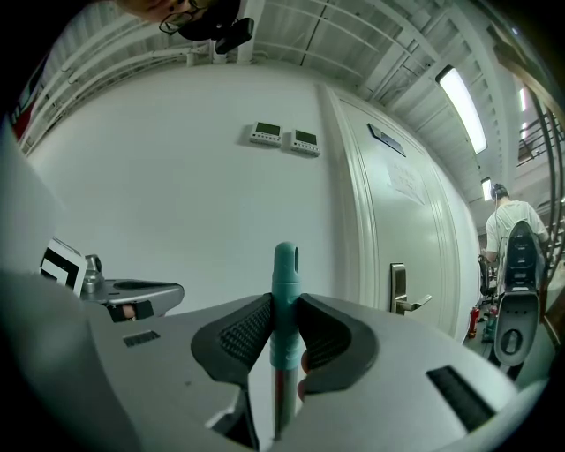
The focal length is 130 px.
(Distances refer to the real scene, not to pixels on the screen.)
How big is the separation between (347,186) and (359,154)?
9.16 inches

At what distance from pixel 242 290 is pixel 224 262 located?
61mm

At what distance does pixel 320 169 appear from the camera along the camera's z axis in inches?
13.92

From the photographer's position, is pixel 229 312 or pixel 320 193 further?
pixel 320 193

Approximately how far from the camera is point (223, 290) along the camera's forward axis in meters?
0.221

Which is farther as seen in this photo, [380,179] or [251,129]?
[380,179]

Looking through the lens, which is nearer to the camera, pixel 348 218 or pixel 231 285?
pixel 231 285

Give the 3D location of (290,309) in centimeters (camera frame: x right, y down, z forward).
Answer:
(0.5, 6.6, 9.7)

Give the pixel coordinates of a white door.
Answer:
(416, 238)

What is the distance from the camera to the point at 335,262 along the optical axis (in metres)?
0.292

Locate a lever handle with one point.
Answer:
(407, 305)

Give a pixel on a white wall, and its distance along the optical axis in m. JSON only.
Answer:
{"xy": [177, 203], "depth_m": 0.237}

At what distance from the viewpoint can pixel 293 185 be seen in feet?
1.039

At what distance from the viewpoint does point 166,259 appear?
0.205 metres

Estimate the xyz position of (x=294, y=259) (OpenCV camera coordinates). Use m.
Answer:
(0.008, 0.026, 0.103)

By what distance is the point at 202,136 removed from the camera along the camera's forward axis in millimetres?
291

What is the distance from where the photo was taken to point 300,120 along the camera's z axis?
0.402m

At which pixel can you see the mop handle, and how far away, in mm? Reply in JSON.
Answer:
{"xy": [284, 266], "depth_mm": 101}

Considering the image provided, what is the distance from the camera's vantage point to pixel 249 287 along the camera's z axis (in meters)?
0.235

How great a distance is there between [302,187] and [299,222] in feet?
0.299

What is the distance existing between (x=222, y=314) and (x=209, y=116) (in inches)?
20.19
